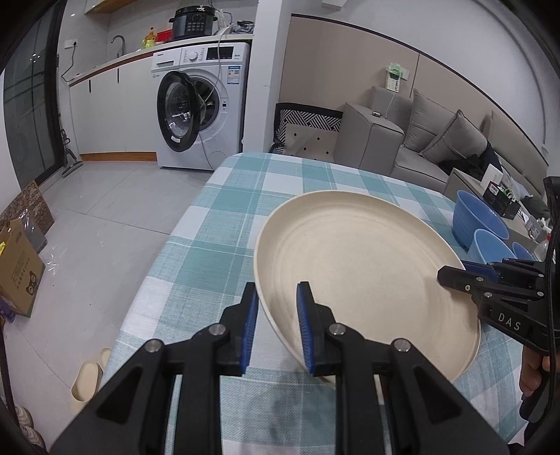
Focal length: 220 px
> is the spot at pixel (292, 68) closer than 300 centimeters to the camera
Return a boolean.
True
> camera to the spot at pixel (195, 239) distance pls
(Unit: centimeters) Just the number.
27.9
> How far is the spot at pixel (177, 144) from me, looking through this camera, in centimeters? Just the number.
104.4
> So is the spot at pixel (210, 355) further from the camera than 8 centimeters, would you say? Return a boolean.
False
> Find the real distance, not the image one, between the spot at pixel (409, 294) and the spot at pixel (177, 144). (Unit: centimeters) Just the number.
124.9
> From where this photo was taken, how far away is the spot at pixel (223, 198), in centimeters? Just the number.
35.6
